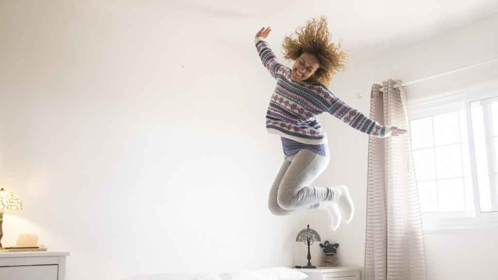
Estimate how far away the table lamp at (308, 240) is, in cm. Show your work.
Opposite edges: (308, 224), (306, 268)
Actual size ≈ 39.6 cm
Size in the image = √((308 − 306)² + (268 − 224)²) = 44 px
Focal length ≈ 470 px
Distance from the camera = focal length × actual size / size in the image = 470 × 39.6 / 44 = 423.0 cm
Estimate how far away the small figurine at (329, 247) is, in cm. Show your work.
Opposite edges: (319, 245), (339, 245)
Actual size ≈ 18.4 cm
Size in the image = 339 − 319 = 20 px
Distance from the camera = focal length × actual size / size in the image = 470 × 18.4 / 20 = 432.4 cm
